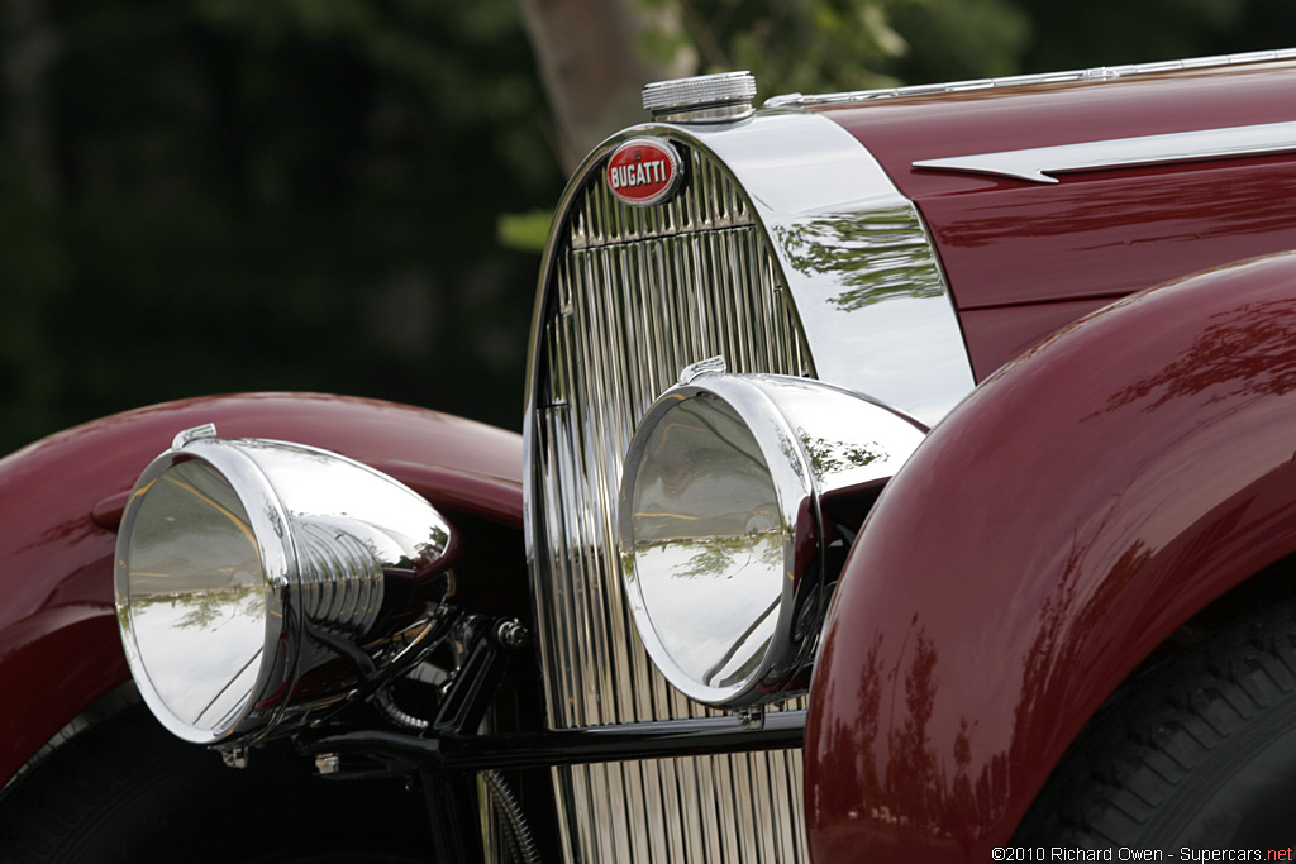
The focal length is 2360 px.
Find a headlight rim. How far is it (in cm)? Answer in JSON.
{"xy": [791, 524], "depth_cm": 173.3}
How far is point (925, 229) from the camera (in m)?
2.014
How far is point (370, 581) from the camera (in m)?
2.004
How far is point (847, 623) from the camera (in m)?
1.653
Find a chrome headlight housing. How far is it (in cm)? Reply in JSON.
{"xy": [268, 582], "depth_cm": 190.3}
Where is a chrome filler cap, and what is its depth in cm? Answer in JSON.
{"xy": [701, 99], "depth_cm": 210.9}
